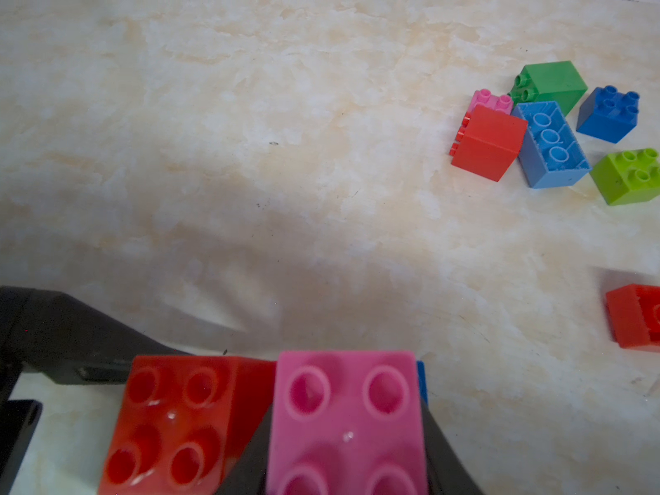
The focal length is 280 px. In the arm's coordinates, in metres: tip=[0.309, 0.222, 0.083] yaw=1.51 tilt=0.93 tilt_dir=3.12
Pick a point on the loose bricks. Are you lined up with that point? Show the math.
Loose bricks: at (549, 142)
Going straight down, the gripper lands at: (355, 393)
Offset right in the image ≈ 0.146 m
Offset up in the image ≈ 0.156 m
Image right, in the arm's axes = (cos(yaw), sin(yaw)) = (cos(1.51), sin(1.51)) = (0.061, 0.998)
Image up, in the arm's axes = (-sin(yaw), cos(yaw)) = (-0.998, 0.061)
Move = offset right × image right + offset up × image up = 0.146 × (0.061, 0.998) + 0.156 × (-0.998, 0.061) = (-0.147, 0.155) m
New position = tip + move = (0.309, 0.222) + (-0.147, 0.155) = (0.162, 0.377) m
Length of the move = √((-0.147)² + 0.155²) = 0.214 m
Lined up (within 0.02 m)? 0.214 ≥ 0.02, so no
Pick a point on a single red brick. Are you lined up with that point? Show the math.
Single red brick: at (655, 319)
Going straight down, the gripper lands at: (355, 393)
Offset right in the image ≈ 0.169 m
Offset up in the image ≈ 0.035 m
Image right, in the arm's axes = (cos(yaw), sin(yaw)) = (cos(1.51), sin(1.51)) = (0.061, 0.998)
Image up, in the arm's axes = (-sin(yaw), cos(yaw)) = (-0.998, 0.061)
Move = offset right × image right + offset up × image up = 0.169 × (0.061, 0.998) + 0.035 × (-0.998, 0.061) = (-0.025, 0.171) m
New position = tip + move = (0.309, 0.222) + (-0.025, 0.171) = (0.284, 0.393) m
Length of the move = √((-0.025)² + 0.171²) = 0.173 m
Lined up (within 0.02 m)? 0.173 ≥ 0.02, so no
